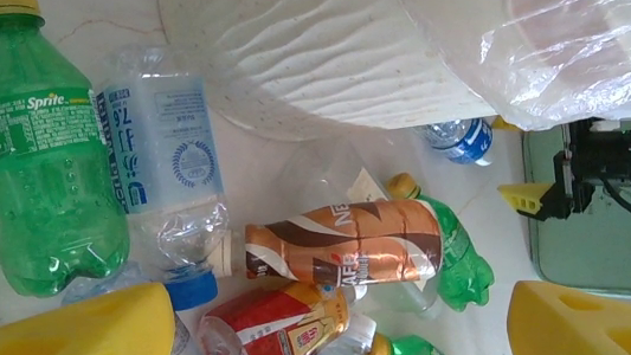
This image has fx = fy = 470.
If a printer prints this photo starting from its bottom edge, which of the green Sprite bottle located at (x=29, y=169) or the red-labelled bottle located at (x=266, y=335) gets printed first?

The red-labelled bottle.

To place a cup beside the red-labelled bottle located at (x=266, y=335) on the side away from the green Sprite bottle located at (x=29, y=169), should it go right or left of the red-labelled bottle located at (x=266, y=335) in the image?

Right.

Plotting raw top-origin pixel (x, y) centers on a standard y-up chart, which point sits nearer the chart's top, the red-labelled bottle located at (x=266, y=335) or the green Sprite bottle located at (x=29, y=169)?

The red-labelled bottle.

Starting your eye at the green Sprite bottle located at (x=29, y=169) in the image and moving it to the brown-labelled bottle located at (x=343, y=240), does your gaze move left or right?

Right.

